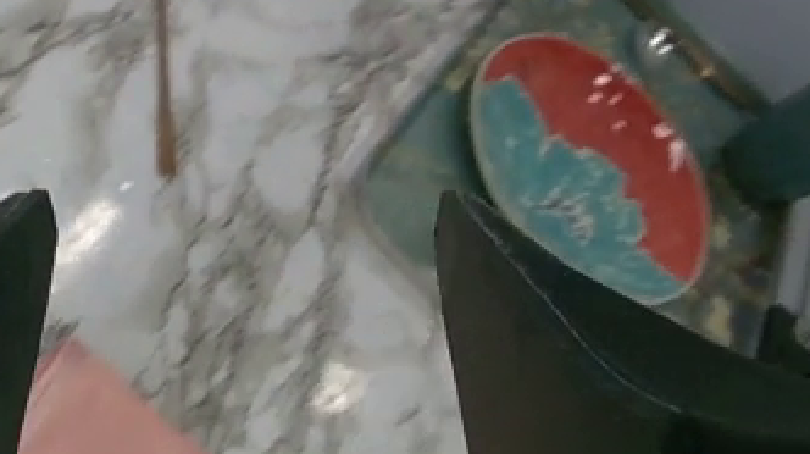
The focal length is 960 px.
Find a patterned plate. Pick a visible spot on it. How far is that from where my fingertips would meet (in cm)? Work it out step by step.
Where the fingertips would meet: pixel (236, 212), depth ≈ 14.9 cm
Patterned plate: pixel (589, 167), depth ≈ 71.1 cm
Ahead = object depth − fingertip depth = 71.1 − 14.9 = 56.2 cm
Right of the fingertips ≈ 23.9 cm
Down from the fingertips ≈ 3.7 cm
Total distance = √(ahead² + right² + down²) = √(56.2² + 23.9² + 3.7²) = 61.2 cm
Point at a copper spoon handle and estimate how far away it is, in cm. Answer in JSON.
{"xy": [164, 81], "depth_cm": 59.1}
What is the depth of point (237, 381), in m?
0.52
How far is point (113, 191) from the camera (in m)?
0.54
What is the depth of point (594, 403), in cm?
7.5
